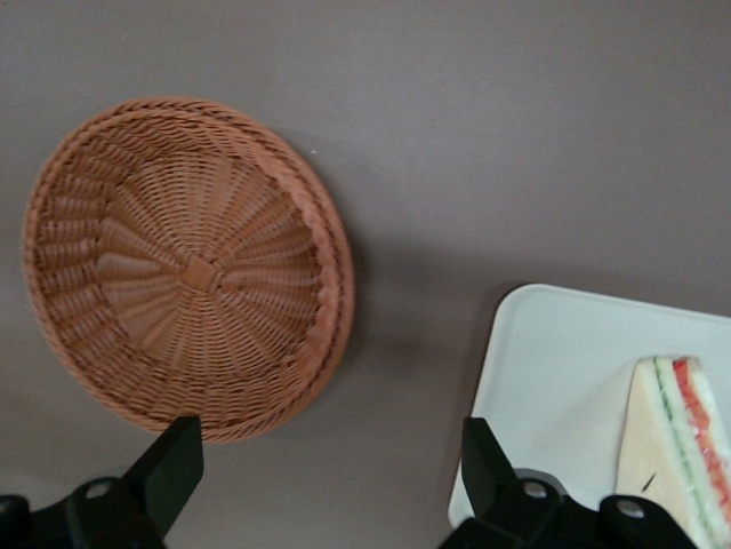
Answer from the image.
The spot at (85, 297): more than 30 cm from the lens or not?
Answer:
Yes
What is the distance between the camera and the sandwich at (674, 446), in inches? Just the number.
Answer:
13.5
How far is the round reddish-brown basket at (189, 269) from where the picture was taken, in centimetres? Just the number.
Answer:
41.0
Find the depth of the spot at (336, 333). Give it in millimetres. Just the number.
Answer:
357
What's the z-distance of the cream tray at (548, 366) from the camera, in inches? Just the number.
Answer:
15.7
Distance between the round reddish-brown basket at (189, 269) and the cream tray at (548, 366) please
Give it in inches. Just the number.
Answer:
13.4
